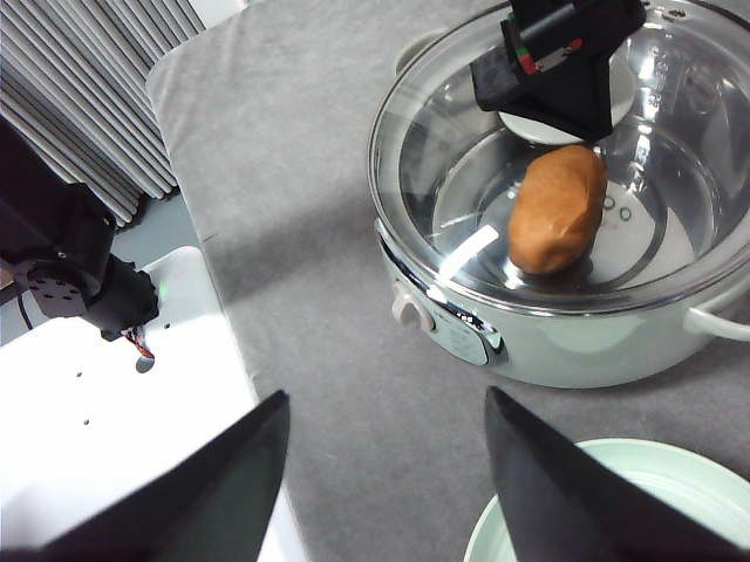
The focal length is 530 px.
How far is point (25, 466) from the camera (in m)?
0.467
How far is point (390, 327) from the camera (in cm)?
43.5
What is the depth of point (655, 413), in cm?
35.5
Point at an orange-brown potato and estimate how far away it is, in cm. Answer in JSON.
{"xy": [556, 217], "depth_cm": 32.8}
